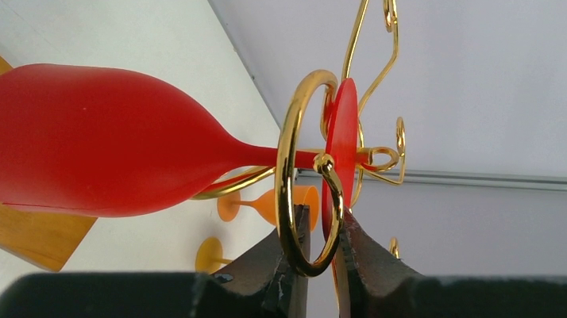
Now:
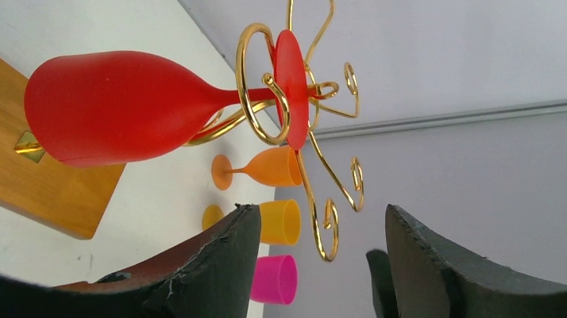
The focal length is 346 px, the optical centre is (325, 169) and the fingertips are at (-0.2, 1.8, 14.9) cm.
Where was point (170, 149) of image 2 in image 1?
[159, 209]
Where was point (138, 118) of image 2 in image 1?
[120, 167]
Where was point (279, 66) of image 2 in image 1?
[334, 126]
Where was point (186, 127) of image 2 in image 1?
[184, 187]
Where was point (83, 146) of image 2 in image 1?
[40, 190]
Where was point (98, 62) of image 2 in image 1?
[82, 81]
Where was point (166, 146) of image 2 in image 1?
[154, 205]
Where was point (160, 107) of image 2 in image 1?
[153, 155]
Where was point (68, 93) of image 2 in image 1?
[32, 116]
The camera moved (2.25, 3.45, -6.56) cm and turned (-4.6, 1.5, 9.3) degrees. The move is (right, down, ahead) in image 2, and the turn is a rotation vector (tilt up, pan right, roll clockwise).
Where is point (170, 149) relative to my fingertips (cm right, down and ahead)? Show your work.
Same point in image 1: (159, 209)
Lens distortion: small
With the camera's turn undone = (159, 209) rotated by (4.6, -1.5, -9.3) degrees = (156, 209)
Parallax in y = 209 - 149 = 60 px
Pixels from centre = 209 - 169 = 40 px
Depth = (focal length * move down - pixels from centre * move ahead) / parallax = (346 * 3.45 - 40 * (-6.56)) / 60 = (1193.7 - (-262.4)) / 60 = 1456.1 / 60 = 24.3 cm
Right of the camera = (x - centre x) * depth / focal length = (170 - 325) * 24.3 / 346 = -10.9 cm
Down from the camera = (y - centre y) * depth / focal length = (149 - 169) * 24.3 / 346 = -1.4 cm
Offset = (right, down, depth) - fingertips = (-10.9, -1.4, 24.3) - (-0.2, 1.8, 14.9) = (-10.7, -3.2, 9.4) cm
Between the fingers? no
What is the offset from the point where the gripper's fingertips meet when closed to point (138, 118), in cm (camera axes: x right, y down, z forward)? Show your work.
Same point in image 1: (120, 167)
Lens distortion: small
With the camera's turn undone = (120, 167) rotated by (4.6, -1.5, -9.3) degrees = (108, 174)
Parallax in y = 174 - 118 = 56 px
Pixels from centre = 174 - 169 = 5 px
Depth = (focal length * move down - pixels from centre * move ahead) / parallax = (346 * 3.45 - 5 * (-6.56)) / 56 = (1193.7 - (-32.8)) / 56 = 1226.5 / 56 = 21.9 cm
Right of the camera = (x - centre x) * depth / focal length = (138 - 325) * 21.9 / 346 = -11.8 cm
Down from the camera = (y - centre y) * depth / focal length = (118 - 169) * 21.9 / 346 = -3.2 cm
Offset = (right, down, depth) - fingertips = (-11.8, -3.2, 21.9) - (-0.2, 1.8, 14.9) = (-11.6, -5.0, 7.0) cm
Between the fingers? no
